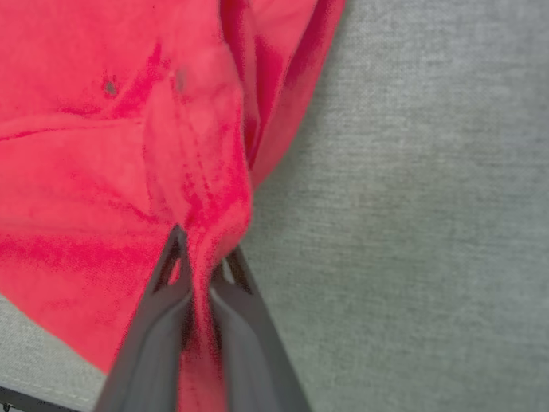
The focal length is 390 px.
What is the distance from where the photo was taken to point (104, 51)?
140mm

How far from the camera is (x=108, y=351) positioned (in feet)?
0.475

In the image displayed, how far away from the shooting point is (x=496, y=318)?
0.129m

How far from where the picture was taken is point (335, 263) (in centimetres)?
13.3

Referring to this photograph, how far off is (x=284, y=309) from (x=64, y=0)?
14.5 cm

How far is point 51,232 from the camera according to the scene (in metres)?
0.140

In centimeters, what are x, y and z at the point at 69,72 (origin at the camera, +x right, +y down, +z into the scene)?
(-7.9, -5.3, 14.2)

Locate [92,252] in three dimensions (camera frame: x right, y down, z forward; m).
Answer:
(-0.069, 0.018, 0.140)

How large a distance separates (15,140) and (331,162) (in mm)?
120

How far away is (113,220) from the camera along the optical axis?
13.4 cm

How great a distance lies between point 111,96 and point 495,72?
0.406 feet

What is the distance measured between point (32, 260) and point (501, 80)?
0.174m

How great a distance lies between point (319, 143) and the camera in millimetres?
132

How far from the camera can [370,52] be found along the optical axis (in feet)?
0.424

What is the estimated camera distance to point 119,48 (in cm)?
13.9

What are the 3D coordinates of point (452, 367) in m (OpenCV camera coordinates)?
(0.054, 0.050, 0.132)

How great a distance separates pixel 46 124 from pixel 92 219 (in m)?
0.042

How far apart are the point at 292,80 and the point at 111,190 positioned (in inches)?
2.80
